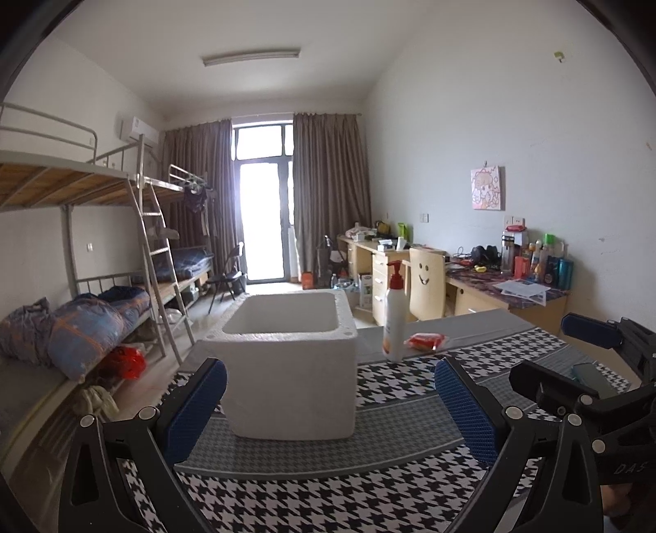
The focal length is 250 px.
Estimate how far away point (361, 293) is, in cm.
278.8
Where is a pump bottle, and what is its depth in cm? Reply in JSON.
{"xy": [395, 316], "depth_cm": 46.0}
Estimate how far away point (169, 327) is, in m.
1.582
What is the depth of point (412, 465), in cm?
24.2
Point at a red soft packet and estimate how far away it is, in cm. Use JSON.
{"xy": [425, 341], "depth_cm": 51.0}
